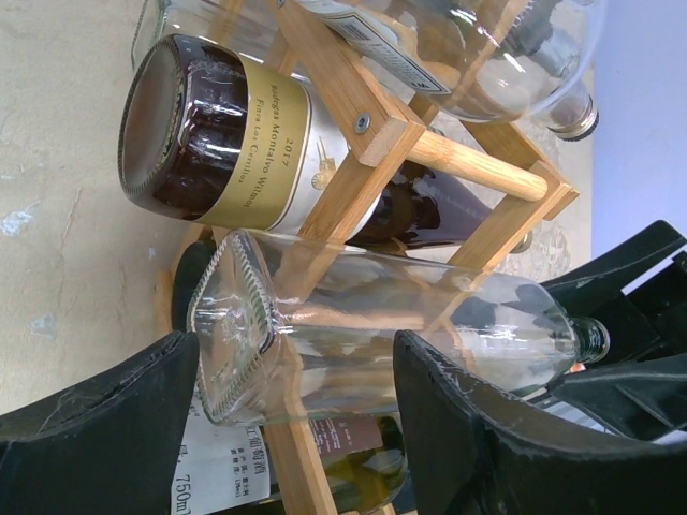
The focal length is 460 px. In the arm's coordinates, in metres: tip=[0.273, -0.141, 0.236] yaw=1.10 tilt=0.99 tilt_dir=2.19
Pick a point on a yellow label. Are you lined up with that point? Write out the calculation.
Yellow label: at (252, 204)
Spot straight below the gripper: (293, 339)
Gap right in the picture ≈ 0.008 m, after correcting for the viewing angle (in raw pixels, the point is left of the landing spot)
Gap up in the picture ≈ 0.048 m
Picture right, in the arm's axes = (cos(yaw), sin(yaw)) = (cos(1.10), sin(1.10)) = (0.454, 0.891)
Picture up, in the arm's axes = (-sin(yaw), cos(yaw)) = (-0.891, 0.454)
Move = gap right · picture right + gap up · picture up = 0.008 · (0.454, 0.891) + 0.048 · (-0.891, 0.454) = (-0.039, 0.029) m
Target = tip + move = (0.273, -0.141) + (-0.039, 0.029) = (0.234, -0.112) m
Length of the move = √((-0.039)² + 0.029²) = 0.049 m
Lined up (within 0.02 m)? 0.049 ≥ 0.02, so no
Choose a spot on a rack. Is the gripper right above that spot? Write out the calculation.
Rack: at (382, 123)
Spot straight below the gripper: (293, 339)
Gap right in the picture ≈ 0.026 m
Gap up in the picture ≈ 0.070 m
Picture right, in the arm's axes = (cos(yaw), sin(yaw)) = (cos(1.10), sin(1.10)) = (0.454, 0.891)
Picture up, in the arm's axes = (-sin(yaw), cos(yaw)) = (-0.891, 0.454)
Move = gap right · picture right + gap up · picture up = 0.026 · (0.454, 0.891) + 0.070 · (-0.891, 0.454) = (-0.051, 0.055) m
Target = tip + move = (0.273, -0.141) + (-0.051, 0.055) = (0.222, -0.086) m
Length of the move = √((-0.051)² + 0.055²) = 0.075 m
Lined up (within 0.02 m)? 0.075 ≥ 0.02, so no
